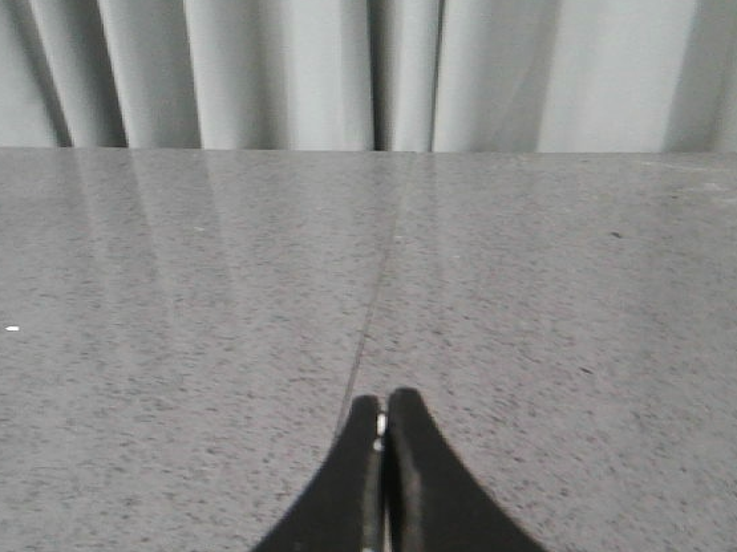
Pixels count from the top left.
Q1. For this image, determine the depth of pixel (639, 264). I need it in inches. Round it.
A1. 18

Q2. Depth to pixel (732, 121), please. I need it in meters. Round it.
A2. 0.64

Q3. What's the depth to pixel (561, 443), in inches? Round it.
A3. 12

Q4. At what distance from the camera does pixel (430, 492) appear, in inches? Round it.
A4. 3

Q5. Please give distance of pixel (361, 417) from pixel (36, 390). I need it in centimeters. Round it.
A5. 31

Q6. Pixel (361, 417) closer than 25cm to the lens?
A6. Yes

